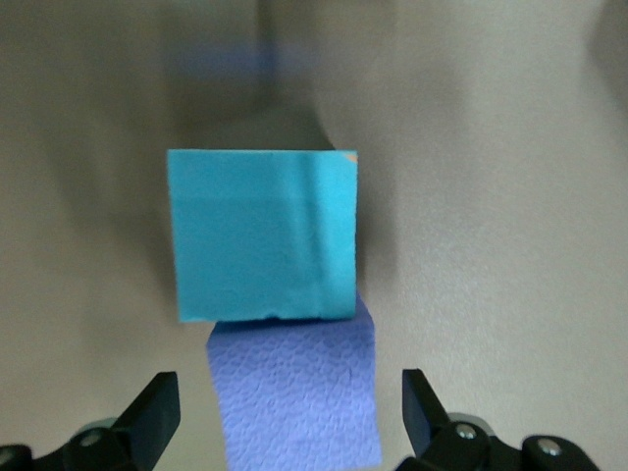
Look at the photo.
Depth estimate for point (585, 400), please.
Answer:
0.200 meters
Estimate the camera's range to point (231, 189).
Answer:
0.127 meters
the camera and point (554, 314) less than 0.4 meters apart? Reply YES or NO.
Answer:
YES
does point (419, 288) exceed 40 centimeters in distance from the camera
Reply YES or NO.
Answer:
NO
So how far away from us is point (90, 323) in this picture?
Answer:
0.204 meters
